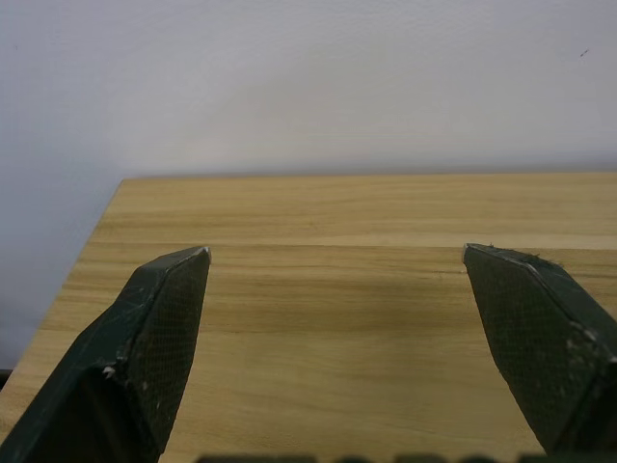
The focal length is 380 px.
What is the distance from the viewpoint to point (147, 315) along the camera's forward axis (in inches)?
2.58

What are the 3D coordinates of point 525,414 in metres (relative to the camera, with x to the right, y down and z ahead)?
(0.044, 0.037, 0.073)

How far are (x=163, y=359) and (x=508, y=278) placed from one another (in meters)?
0.07

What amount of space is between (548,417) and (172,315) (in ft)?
0.24

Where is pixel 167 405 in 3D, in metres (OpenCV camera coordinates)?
(-0.026, 0.033, 0.070)

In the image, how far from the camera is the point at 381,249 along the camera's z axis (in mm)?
187

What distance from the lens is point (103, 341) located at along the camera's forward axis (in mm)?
61

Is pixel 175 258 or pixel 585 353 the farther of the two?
pixel 175 258

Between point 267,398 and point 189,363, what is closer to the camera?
point 189,363

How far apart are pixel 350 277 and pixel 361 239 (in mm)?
25

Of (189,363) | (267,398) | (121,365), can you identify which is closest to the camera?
(121,365)

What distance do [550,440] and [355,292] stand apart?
0.11 m

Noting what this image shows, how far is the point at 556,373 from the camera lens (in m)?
0.07

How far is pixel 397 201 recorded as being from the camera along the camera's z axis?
0.21 m

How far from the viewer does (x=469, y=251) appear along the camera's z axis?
102 mm

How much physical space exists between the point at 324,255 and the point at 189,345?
113mm

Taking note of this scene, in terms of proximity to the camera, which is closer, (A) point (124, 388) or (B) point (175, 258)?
(A) point (124, 388)

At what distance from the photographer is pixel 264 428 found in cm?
13.6

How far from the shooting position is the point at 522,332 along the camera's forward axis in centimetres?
7.5

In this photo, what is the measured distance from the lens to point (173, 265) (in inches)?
3.08

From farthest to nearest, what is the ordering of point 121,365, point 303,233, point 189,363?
1. point 303,233
2. point 189,363
3. point 121,365

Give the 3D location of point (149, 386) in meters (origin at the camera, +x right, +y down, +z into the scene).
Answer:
(-0.027, 0.027, 0.065)

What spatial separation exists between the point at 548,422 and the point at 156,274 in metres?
0.08
